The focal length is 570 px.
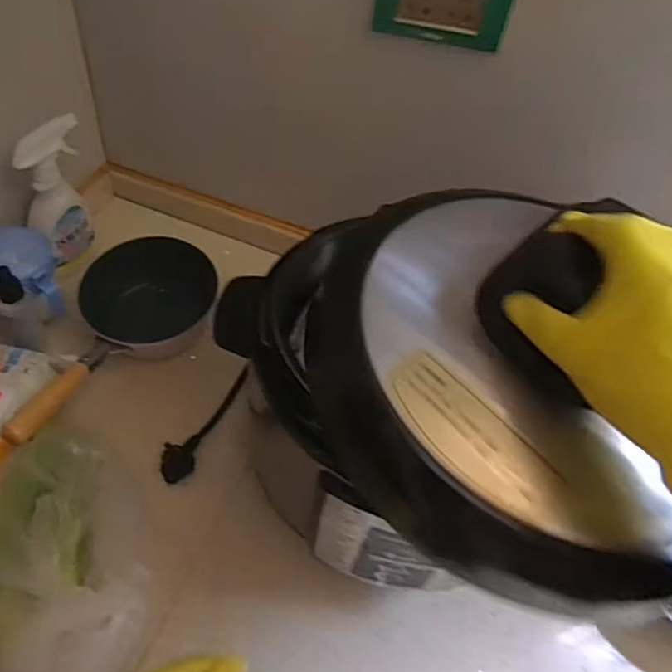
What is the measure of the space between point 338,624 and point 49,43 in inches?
28.55

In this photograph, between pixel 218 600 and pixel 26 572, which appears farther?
pixel 218 600

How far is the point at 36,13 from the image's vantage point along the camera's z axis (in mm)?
608

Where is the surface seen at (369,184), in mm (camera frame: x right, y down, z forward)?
(44, -252, 940)

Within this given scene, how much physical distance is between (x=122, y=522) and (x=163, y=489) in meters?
0.051

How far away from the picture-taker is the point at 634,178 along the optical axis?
2.630ft

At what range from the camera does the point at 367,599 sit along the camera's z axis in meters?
0.540

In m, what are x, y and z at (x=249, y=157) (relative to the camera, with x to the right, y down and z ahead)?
(-0.148, -0.297, 0.900)

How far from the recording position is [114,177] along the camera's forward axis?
810 mm

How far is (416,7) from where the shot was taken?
51.4 cm

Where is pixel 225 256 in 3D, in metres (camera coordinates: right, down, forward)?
(-0.166, -0.117, 0.797)

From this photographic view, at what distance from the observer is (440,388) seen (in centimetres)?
31.0

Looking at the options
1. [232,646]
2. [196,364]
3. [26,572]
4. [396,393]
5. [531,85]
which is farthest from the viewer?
[531,85]

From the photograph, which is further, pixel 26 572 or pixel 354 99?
pixel 354 99

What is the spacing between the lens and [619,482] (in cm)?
32.8

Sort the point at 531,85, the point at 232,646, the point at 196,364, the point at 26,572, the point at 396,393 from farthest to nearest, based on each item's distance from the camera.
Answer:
1. the point at 531,85
2. the point at 196,364
3. the point at 232,646
4. the point at 26,572
5. the point at 396,393

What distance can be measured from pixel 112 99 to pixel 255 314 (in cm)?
54.1

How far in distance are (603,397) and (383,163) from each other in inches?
28.28

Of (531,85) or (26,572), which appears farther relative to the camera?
(531,85)

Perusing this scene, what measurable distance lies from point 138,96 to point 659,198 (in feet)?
2.336

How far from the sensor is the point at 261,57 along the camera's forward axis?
2.792 feet

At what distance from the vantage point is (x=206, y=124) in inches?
33.75

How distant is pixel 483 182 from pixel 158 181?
1.645ft
